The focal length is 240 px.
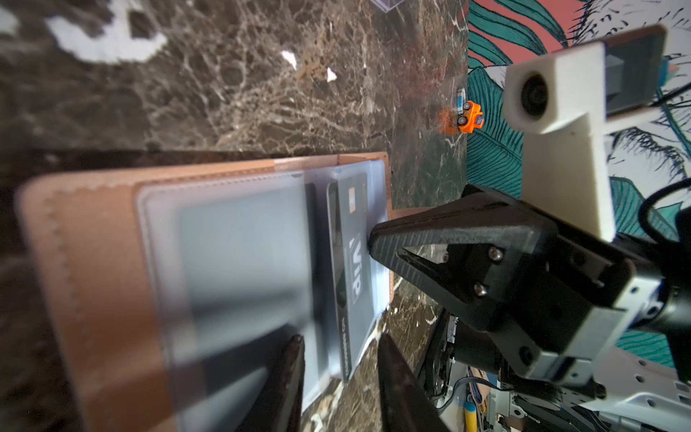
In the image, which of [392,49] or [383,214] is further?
[392,49]

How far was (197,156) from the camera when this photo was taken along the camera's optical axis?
7.1 centimetres

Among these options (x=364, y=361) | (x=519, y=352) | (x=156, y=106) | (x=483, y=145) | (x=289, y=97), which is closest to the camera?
(x=156, y=106)

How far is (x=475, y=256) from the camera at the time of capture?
5.47 inches

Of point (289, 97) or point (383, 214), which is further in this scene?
point (383, 214)

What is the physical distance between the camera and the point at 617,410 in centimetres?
24.5

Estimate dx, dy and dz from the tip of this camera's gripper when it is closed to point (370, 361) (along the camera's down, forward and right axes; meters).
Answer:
(0.050, 0.075, 0.021)

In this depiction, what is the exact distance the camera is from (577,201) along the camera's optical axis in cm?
11.9

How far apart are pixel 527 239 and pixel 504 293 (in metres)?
0.031

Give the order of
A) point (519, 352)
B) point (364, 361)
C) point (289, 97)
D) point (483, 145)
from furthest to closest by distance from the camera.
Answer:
point (483, 145), point (364, 361), point (519, 352), point (289, 97)

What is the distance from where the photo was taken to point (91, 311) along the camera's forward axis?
0.048 meters

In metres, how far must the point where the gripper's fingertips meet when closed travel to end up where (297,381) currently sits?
0.021

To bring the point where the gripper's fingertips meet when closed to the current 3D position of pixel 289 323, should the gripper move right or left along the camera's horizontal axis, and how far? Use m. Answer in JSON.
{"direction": "left", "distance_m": 0.019}

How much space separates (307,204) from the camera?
98mm

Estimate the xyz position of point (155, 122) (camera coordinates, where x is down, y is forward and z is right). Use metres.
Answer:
(-0.021, 0.062, -0.047)

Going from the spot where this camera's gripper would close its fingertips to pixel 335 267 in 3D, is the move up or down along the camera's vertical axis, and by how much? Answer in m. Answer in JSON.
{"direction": "up", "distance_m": 0.026}

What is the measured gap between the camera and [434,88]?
0.282 meters

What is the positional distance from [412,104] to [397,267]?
0.490 ft

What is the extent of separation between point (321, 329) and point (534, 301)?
11.0 centimetres

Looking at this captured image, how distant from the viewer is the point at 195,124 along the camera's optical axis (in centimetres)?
7.0

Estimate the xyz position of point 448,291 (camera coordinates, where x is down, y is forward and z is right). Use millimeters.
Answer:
(44, 139, 63)

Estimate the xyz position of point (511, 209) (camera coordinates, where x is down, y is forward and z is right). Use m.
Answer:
(0.000, 0.128, 0.091)

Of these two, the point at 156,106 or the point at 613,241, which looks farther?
the point at 613,241

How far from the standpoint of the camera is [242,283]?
0.247 feet

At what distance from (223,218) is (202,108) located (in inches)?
1.23

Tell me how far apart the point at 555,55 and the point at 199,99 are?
139 millimetres
